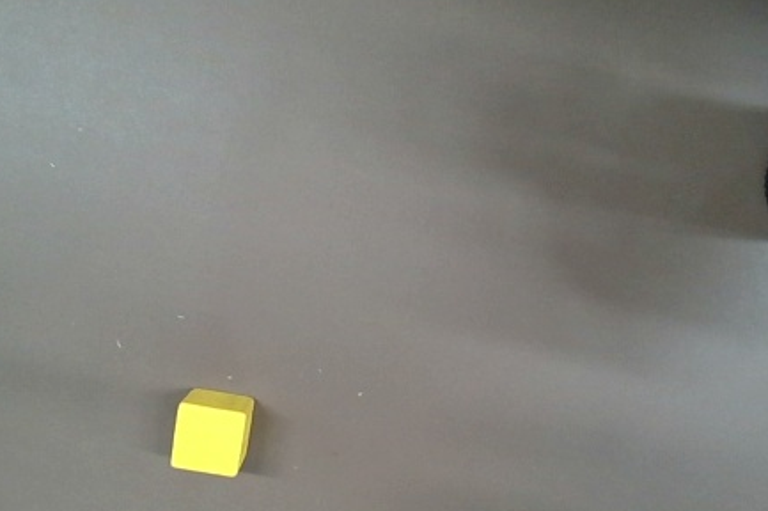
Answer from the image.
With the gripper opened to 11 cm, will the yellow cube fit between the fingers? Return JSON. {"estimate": true}
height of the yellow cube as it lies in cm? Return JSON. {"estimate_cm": 5.1}
